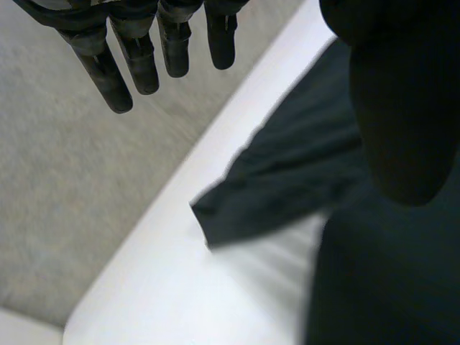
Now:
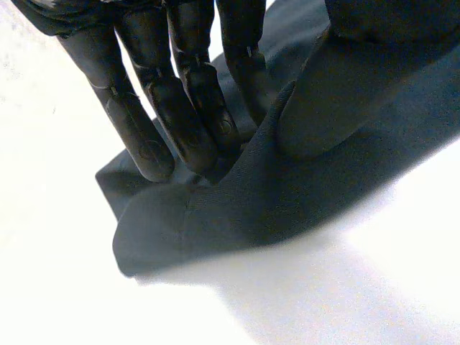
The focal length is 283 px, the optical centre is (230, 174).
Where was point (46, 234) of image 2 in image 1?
[157, 226]
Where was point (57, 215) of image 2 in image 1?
[161, 215]
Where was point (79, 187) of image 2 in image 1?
[173, 197]
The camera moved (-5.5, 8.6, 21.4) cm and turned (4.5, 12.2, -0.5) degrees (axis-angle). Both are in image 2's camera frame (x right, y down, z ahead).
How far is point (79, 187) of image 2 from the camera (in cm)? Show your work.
In image 1: (173, 197)
Lens distortion: small
With the camera's turn undone = (173, 197) rotated by (-4.5, -12.2, 0.5) degrees = (105, 221)
Parallax in y = 221 - 187 = 34 px
Pixels from centre = 221 - 174 = 47 px
Depth = (focal length · move down - pixels from centre · move ahead) / parallax = (283 · 8.6 - 47 · 21.4) / 34 = (2433.8 - 1005.8) / 34 = 1428 / 34 = 42.0 cm
